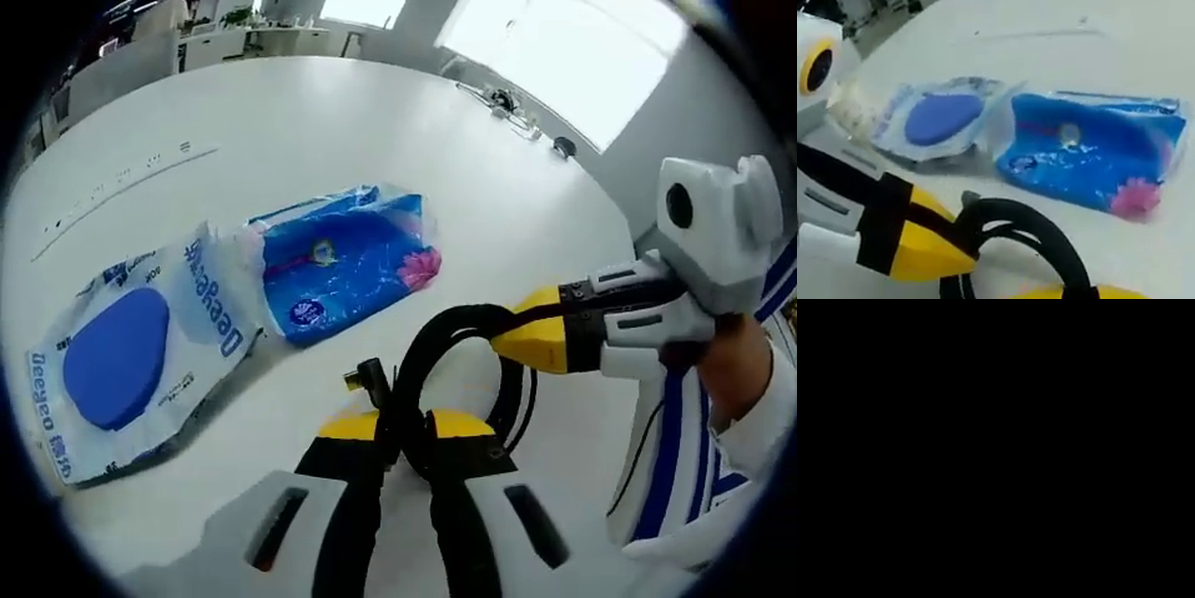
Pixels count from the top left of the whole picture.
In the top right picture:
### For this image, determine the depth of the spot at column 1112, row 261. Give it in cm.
Approximately 14.0 centimetres

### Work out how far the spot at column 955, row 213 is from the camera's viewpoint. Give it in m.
Approximately 0.216 metres

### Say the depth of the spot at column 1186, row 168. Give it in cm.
Approximately 15.2 centimetres

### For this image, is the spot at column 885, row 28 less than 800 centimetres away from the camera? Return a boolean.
True

